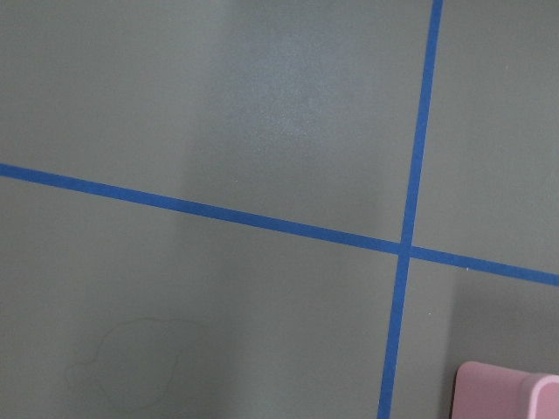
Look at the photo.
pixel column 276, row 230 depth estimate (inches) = 13
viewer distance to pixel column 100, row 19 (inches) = 14
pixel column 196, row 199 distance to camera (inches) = 13
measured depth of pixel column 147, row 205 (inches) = 13
